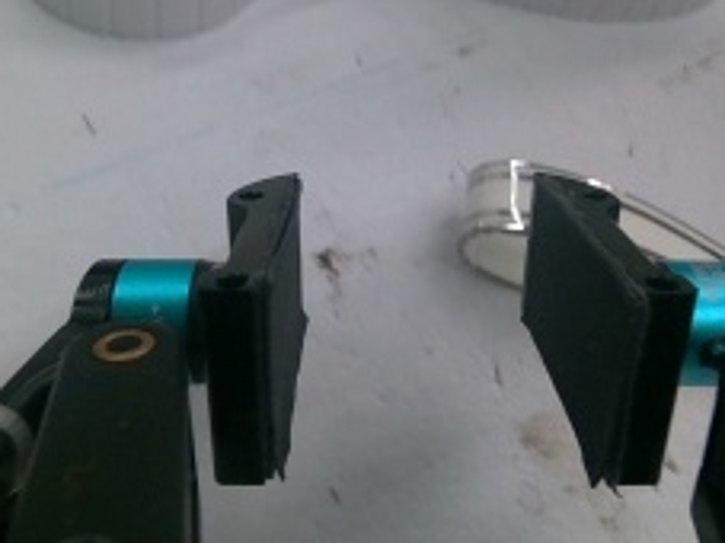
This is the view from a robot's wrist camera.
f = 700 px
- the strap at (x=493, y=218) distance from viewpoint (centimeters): 14
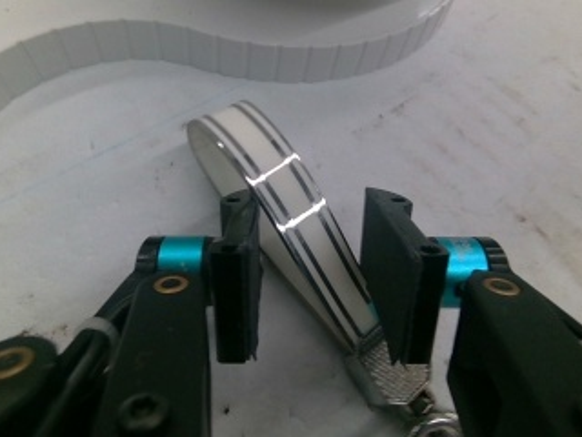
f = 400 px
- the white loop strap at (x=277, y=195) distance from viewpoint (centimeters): 9
